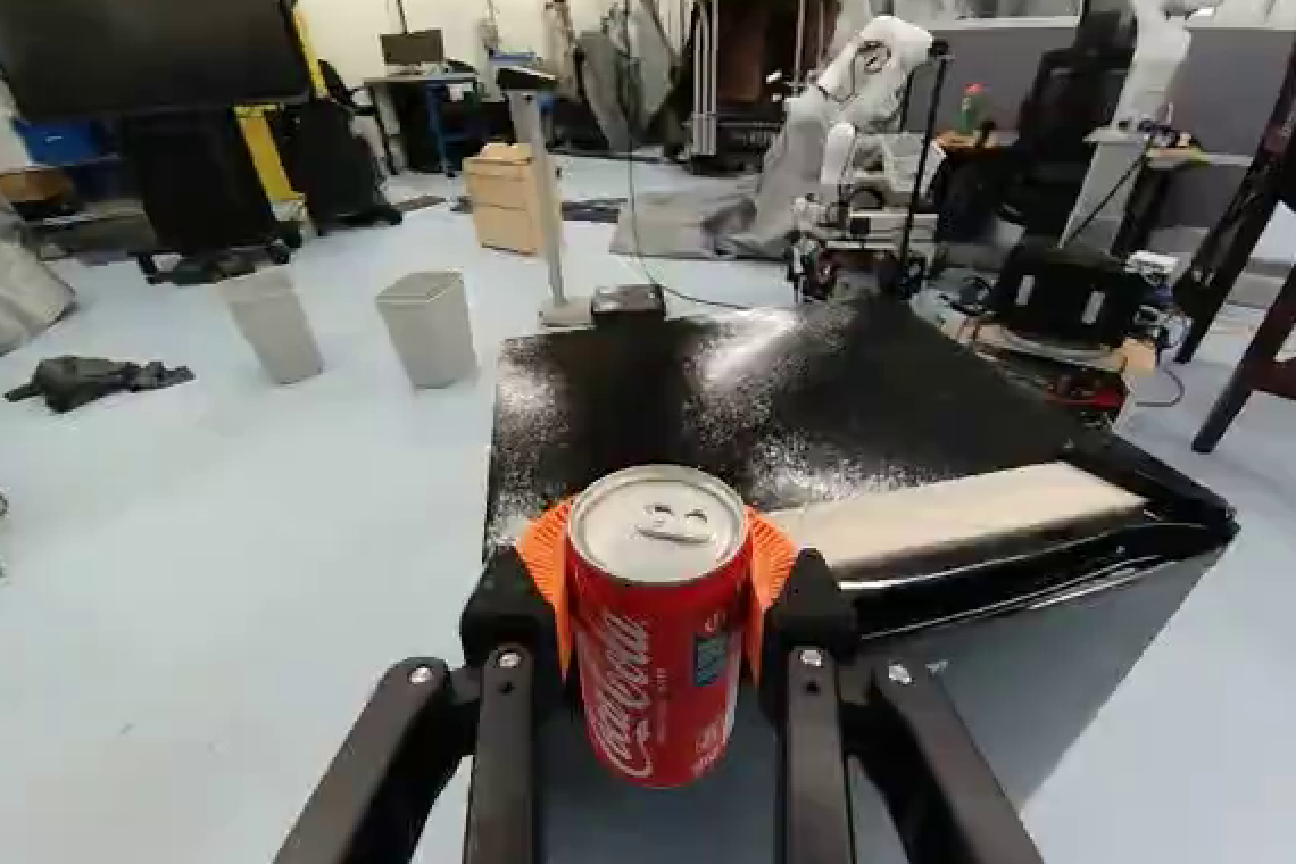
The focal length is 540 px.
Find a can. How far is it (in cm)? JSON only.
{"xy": [635, 699], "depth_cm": 16.9}
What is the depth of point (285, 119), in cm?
389.8
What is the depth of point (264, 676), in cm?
112.2
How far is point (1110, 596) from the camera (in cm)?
33.8
